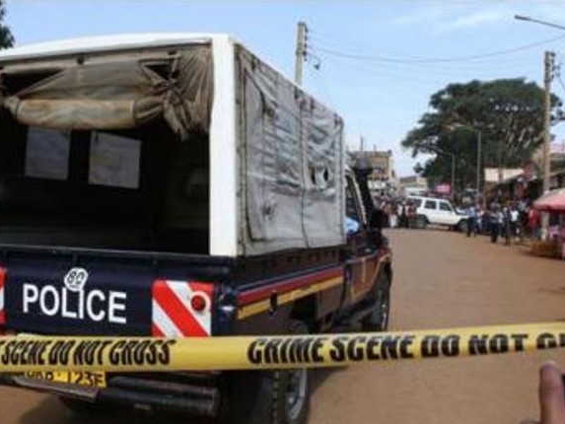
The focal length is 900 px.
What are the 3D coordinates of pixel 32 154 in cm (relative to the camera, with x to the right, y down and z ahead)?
(-179, -41, 635)

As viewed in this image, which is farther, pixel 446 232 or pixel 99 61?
pixel 446 232

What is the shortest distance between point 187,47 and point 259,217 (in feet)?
3.46

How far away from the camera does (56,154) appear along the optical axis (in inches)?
261

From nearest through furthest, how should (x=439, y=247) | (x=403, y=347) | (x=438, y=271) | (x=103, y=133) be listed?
(x=403, y=347), (x=103, y=133), (x=438, y=271), (x=439, y=247)

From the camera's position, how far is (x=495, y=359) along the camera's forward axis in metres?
9.15

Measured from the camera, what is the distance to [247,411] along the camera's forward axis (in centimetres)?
509

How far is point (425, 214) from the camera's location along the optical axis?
48.8m

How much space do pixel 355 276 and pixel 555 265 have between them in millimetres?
17445

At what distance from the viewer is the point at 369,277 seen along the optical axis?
8.86 meters

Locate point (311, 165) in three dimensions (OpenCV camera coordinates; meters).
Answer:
(0.21, -0.35, 6.61)

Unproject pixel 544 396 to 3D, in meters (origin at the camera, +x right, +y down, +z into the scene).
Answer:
(0.52, 0.36, 1.78)

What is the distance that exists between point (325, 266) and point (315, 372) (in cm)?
146

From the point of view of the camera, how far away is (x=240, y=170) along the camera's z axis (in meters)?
4.98

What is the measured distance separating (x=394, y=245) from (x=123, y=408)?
2476cm

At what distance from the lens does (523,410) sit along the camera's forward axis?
701 centimetres

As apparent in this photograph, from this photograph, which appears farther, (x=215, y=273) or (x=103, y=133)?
(x=103, y=133)

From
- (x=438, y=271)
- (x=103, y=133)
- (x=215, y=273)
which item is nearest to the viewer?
(x=215, y=273)

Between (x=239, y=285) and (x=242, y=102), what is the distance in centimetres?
103

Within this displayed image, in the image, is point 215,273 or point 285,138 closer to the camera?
point 215,273

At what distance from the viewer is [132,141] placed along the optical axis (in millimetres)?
7303

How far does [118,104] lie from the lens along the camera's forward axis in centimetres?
522

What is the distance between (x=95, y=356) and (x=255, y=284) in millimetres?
1750
